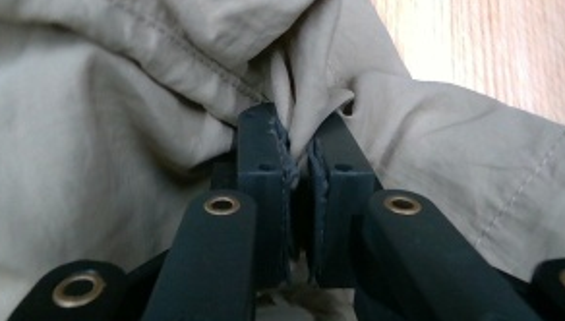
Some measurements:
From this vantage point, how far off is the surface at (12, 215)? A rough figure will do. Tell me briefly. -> 0.09 meters from the camera.
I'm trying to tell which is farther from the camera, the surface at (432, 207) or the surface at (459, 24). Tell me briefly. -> the surface at (459, 24)
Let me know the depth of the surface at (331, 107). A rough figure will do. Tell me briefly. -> 0.11 meters.
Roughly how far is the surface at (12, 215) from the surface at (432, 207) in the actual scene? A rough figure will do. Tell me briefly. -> They're about 0.09 meters apart.
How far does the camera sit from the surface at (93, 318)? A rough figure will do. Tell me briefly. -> About 0.06 meters from the camera.
